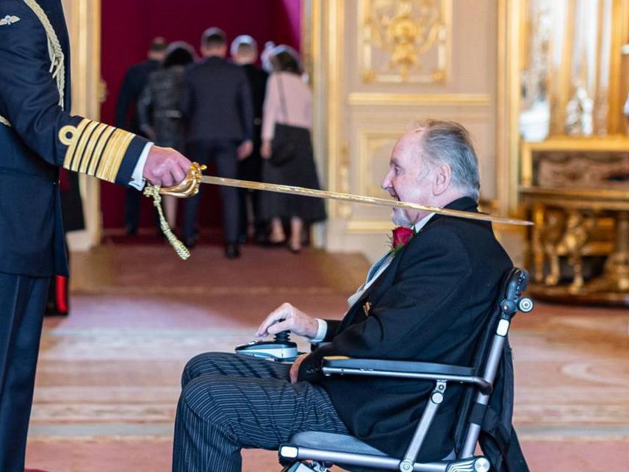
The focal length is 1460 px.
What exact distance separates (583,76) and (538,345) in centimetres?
409

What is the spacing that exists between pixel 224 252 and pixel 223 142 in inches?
30.8

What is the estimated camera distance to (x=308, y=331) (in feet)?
10.3

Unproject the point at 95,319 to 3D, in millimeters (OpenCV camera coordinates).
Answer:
(-1189, 453, 7944)

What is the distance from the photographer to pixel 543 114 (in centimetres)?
1097

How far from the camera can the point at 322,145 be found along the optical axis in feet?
35.7

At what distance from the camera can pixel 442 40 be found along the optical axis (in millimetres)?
10846

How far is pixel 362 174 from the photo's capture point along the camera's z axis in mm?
10832

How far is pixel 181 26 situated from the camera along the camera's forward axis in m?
14.9

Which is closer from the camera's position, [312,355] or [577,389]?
[312,355]

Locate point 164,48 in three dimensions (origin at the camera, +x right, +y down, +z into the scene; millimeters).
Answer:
(-1242, -1559, 12092)

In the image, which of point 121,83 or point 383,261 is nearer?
point 383,261

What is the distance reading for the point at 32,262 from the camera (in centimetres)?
308

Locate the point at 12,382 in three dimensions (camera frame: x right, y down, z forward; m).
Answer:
(-0.66, 0.32, 3.19)

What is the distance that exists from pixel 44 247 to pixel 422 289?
2.69ft

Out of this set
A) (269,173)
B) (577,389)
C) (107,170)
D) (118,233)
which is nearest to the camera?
(107,170)

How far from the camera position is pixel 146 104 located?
11.4m

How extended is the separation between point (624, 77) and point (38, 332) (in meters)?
7.97

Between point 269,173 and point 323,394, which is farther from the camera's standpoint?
point 269,173

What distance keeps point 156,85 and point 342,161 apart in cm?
161

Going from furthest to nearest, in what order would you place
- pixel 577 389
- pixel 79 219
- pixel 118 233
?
pixel 118 233, pixel 79 219, pixel 577 389

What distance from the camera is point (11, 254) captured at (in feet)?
9.94

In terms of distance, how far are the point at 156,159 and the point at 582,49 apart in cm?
840
